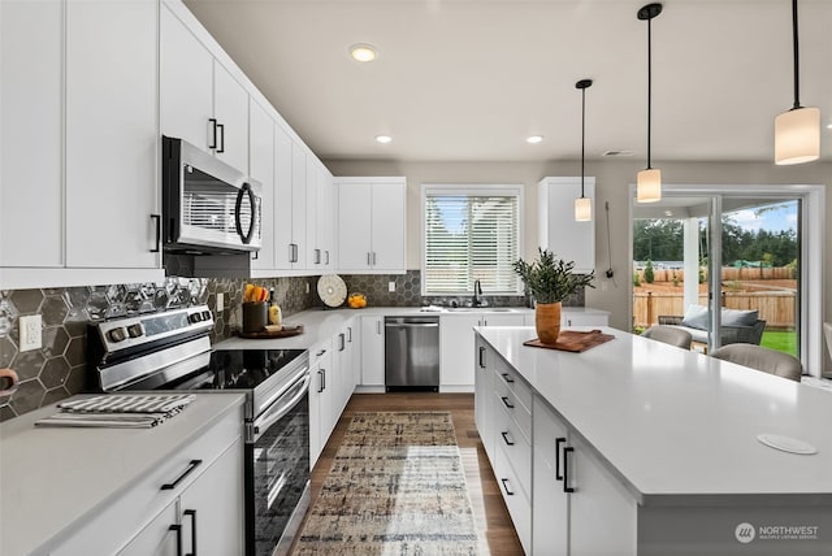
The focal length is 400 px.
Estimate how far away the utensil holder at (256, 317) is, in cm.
266.4
